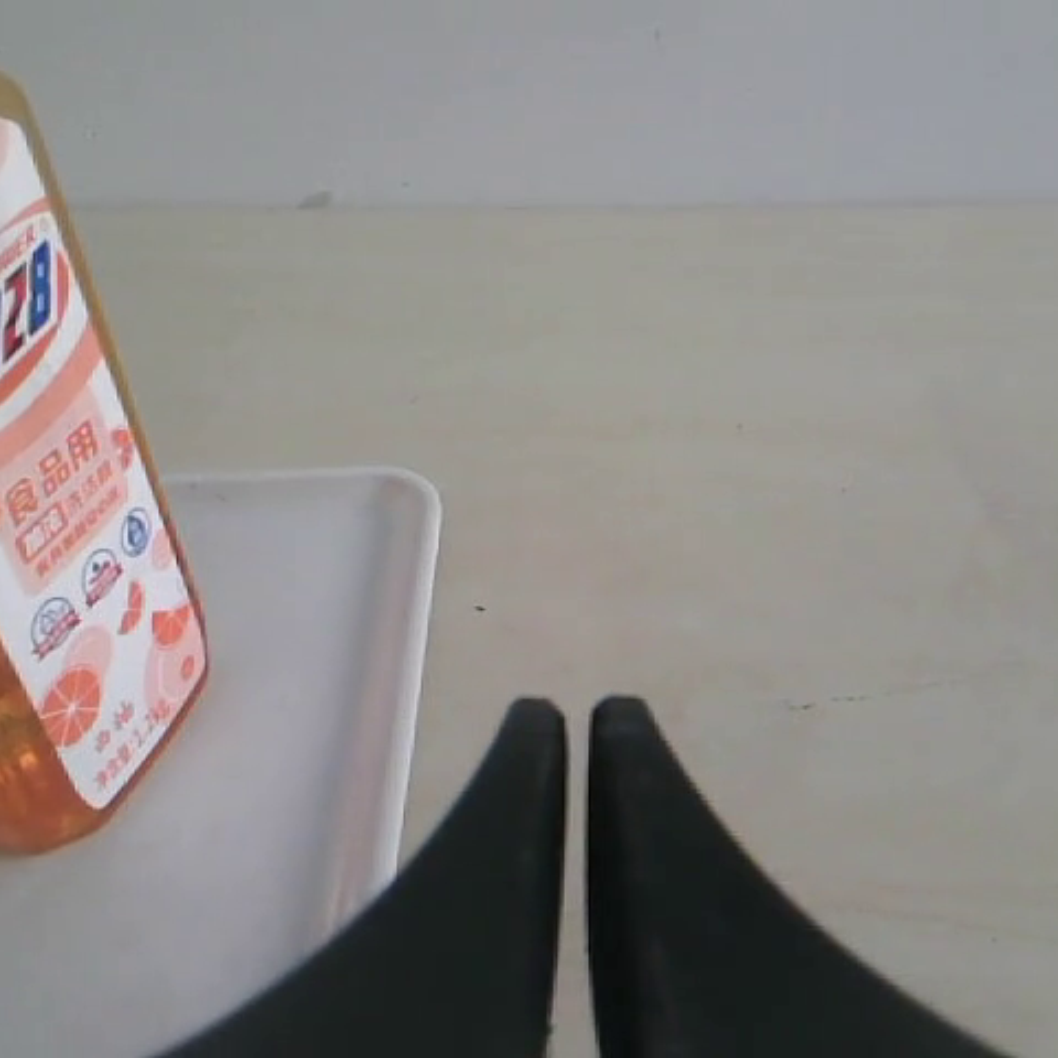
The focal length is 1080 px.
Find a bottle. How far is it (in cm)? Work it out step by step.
Position in the image: (49, 655)
Edge pixels: (48, 164), (48, 847)
Size in the image = 847 - 164 = 683 px
Actual size ≈ 18.4 cm
Depth = focal length × actual size / size in the image = 1080 × 18.4 / 683 = 29.1 cm
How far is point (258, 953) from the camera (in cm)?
28.9
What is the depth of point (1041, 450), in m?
0.459
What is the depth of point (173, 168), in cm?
68.5
